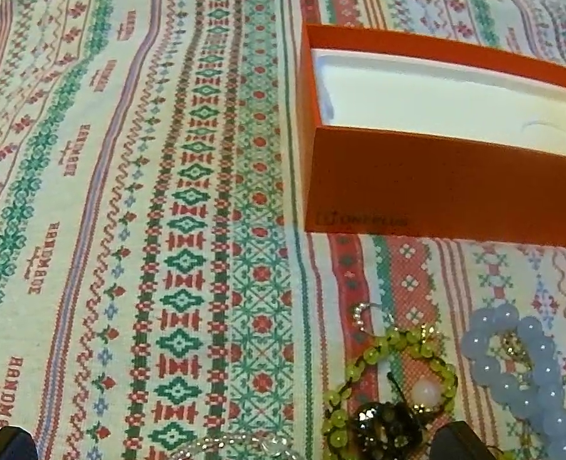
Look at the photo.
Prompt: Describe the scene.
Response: An open orange-red box with a white interior sits on a cloth patterned with red, green and blue folk-style designs. Several beaded bracelets, including yellow-green and pale blue ones, lie in front of it. Dark gripper tips show at the bottom corners.

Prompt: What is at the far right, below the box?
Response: It is a pale blue string of round beads, like a bracelet.

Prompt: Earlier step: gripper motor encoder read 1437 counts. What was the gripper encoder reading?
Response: 1437 counts

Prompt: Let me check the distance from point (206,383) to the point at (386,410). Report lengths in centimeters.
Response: 6.8 cm

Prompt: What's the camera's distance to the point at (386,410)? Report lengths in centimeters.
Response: 15.3 cm

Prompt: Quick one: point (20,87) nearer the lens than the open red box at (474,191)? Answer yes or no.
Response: no

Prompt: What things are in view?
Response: An open box, beaded bracelets, a patterned cloth

